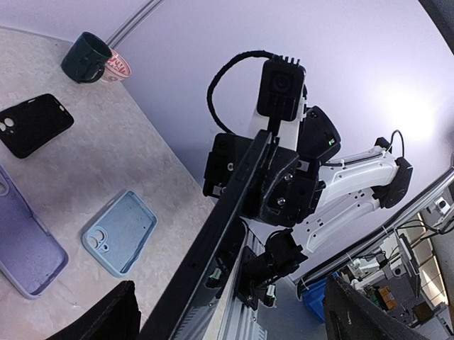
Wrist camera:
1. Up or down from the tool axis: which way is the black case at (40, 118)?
up
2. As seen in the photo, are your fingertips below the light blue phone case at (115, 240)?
yes
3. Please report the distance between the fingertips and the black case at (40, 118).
around 37.7 cm
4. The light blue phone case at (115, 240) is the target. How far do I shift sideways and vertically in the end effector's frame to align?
left: 15.4 cm, down: 13.7 cm
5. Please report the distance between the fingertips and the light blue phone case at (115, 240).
around 27.2 cm
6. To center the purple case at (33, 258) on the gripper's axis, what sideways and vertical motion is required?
left: 20.0 cm, down: 7.9 cm
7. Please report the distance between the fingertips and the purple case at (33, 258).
around 22.6 cm
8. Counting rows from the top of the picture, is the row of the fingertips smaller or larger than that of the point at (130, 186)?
larger
